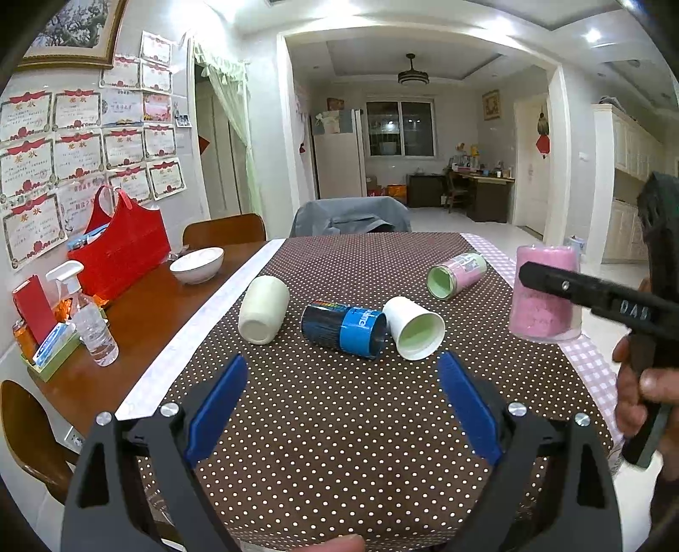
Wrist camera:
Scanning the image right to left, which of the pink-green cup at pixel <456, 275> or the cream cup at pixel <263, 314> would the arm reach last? the cream cup
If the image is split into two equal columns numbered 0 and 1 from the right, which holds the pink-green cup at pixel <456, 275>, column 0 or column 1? column 0
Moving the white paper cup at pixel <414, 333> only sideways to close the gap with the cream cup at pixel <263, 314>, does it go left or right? left
